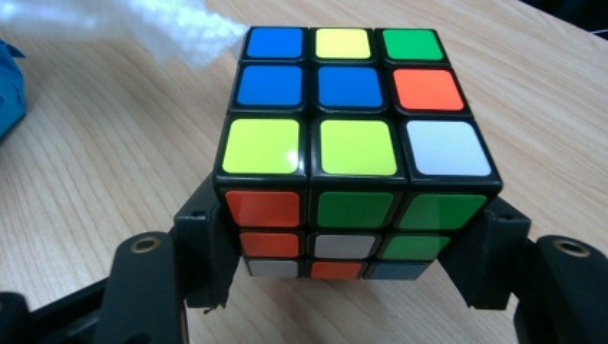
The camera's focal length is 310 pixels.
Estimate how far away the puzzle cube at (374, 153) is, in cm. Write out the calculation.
Real size ≈ 4.8 cm
Endpoints: (218, 153), (488, 153)
Size in pixels = 488 - 218 = 270 px
Depth = focal length · real size / size in pixels = 310 · 4.8 / 270 = 5.5 cm
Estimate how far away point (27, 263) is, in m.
0.12
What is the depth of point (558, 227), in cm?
15.5
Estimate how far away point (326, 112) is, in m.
0.06
